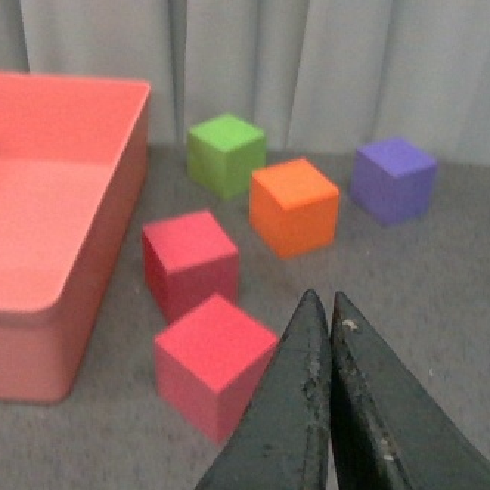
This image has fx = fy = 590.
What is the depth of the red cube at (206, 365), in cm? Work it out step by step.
Real size ≈ 8.0 cm
Opposite edges: (176, 409), (244, 312)
Size in the image = sqrt((244 - 176)^2 + (409 - 312)^2) = 118 px
Depth = focal length * real size / size in the image = 590 * 8.0 / 118 = 40.0 cm
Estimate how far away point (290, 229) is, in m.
0.525
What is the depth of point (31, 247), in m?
0.537
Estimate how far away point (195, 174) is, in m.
0.639
